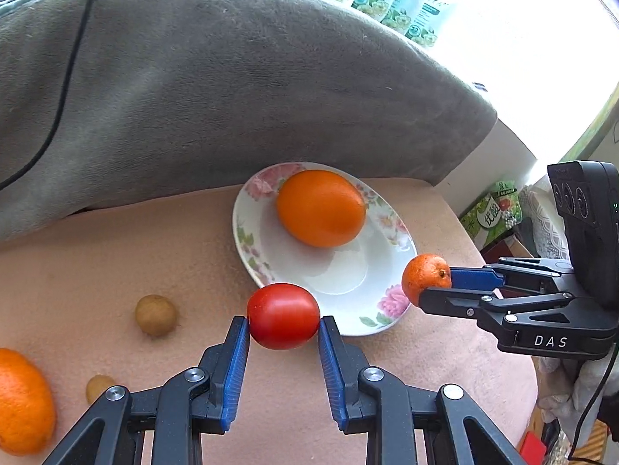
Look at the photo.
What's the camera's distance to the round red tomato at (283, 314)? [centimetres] 10.7 centimetres.
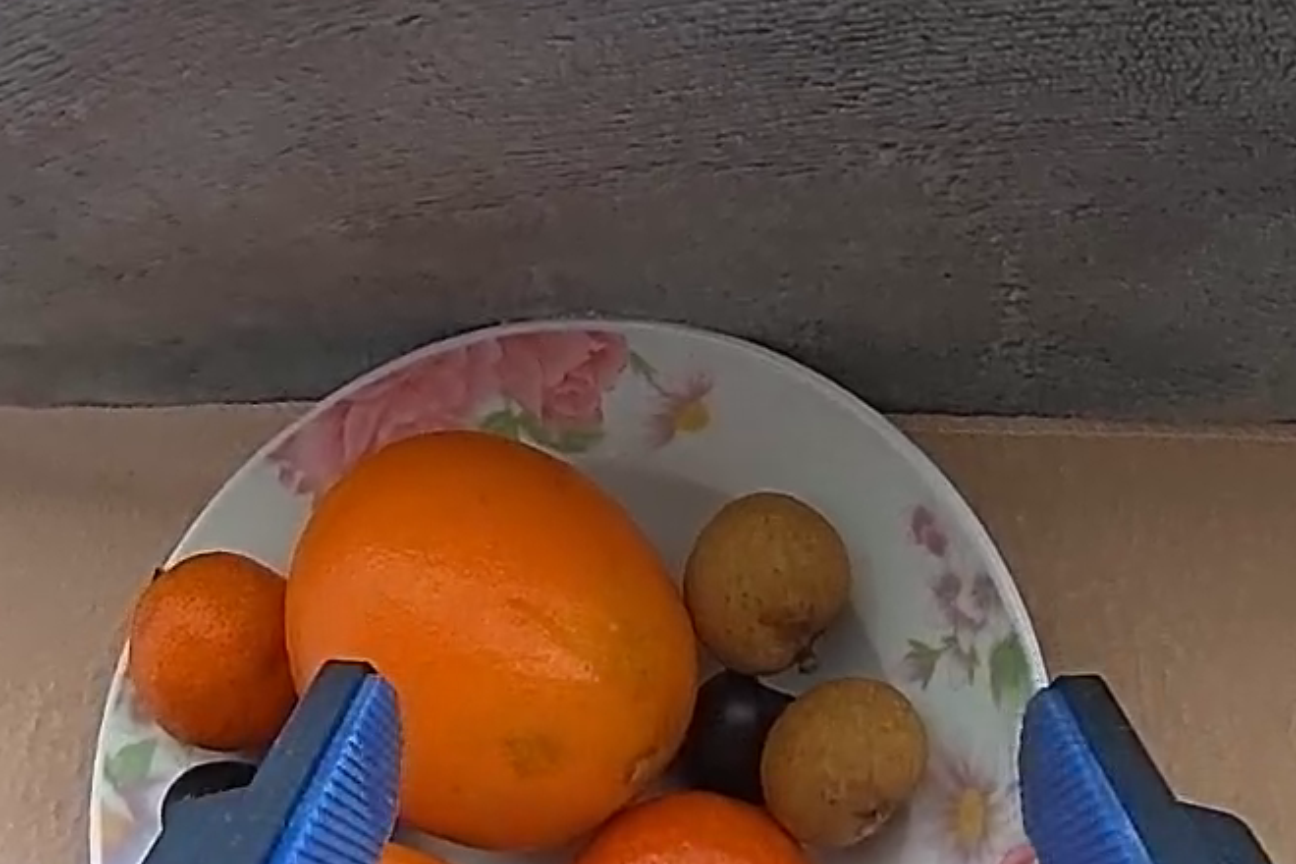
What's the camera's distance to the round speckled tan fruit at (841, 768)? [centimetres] 17.4 centimetres.
